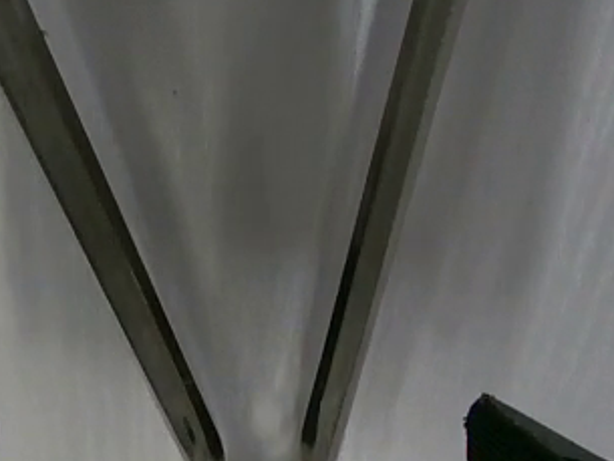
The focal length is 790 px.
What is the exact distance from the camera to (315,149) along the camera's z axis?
0.142 m

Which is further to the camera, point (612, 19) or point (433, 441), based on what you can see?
point (433, 441)

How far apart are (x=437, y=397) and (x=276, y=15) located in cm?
8.8

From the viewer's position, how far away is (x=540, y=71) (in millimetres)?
139

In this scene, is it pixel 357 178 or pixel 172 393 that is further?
pixel 172 393

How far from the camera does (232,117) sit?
13.8 cm

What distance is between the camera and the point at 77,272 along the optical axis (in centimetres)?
15.0

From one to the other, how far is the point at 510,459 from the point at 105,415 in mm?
87

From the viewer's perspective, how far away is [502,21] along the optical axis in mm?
134

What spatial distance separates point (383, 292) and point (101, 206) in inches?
2.24

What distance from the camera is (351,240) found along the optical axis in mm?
151

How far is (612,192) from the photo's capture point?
0.151 m

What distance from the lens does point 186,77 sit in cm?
13.4

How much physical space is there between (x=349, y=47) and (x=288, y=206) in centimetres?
3.0

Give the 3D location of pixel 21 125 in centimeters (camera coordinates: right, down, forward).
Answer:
(-5.0, -1.8, 13.6)

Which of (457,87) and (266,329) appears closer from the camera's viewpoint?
(457,87)

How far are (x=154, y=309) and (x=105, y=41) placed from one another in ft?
0.174

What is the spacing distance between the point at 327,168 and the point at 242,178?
15 millimetres

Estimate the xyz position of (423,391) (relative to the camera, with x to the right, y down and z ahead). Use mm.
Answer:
(25, 35, 170)

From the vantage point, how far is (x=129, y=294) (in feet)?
0.504

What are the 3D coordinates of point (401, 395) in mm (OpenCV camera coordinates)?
(20, 36, 170)
